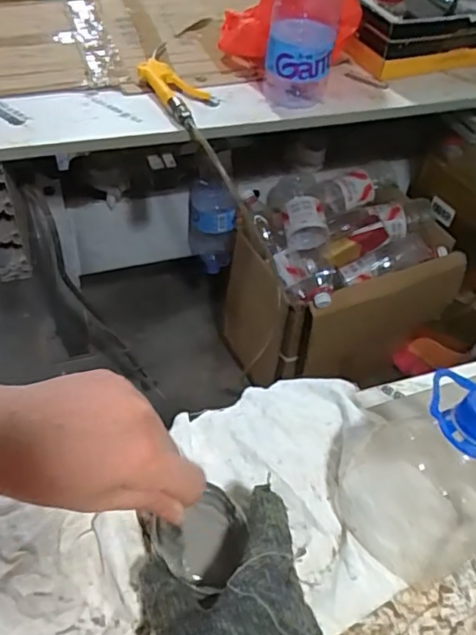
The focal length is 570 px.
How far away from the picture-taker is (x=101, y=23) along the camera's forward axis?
1.093 metres

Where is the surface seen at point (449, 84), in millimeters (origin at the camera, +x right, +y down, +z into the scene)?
(371, -412, 1002)

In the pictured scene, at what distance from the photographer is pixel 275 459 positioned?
0.446m

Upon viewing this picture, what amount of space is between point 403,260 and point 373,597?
3.396 ft

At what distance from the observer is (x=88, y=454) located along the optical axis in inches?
10.72

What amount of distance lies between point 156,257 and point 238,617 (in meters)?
1.223

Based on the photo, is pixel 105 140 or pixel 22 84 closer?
pixel 105 140

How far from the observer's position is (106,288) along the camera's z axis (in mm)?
1894

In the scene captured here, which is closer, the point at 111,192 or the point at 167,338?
the point at 111,192

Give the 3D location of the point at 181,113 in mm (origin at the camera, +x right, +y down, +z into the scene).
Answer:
(-88, -315, 860)

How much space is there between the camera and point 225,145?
1284 millimetres

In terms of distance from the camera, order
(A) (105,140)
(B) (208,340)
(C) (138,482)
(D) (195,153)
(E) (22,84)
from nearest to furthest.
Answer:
(C) (138,482) → (A) (105,140) → (E) (22,84) → (D) (195,153) → (B) (208,340)

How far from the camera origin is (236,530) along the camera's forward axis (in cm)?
39.4

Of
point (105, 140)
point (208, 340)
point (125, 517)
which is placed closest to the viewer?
point (125, 517)

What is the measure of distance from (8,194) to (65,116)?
152mm

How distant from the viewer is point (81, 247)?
4.511ft

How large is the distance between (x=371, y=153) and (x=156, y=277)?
0.840 metres

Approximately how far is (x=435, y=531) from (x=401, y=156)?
1.216 metres

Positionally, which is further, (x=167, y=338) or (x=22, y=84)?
(x=167, y=338)

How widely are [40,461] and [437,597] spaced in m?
0.287

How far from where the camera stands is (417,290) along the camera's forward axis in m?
1.291

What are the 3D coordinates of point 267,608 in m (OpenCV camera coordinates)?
(0.015, 0.151, 0.300)

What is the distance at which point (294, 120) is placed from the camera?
0.905 meters
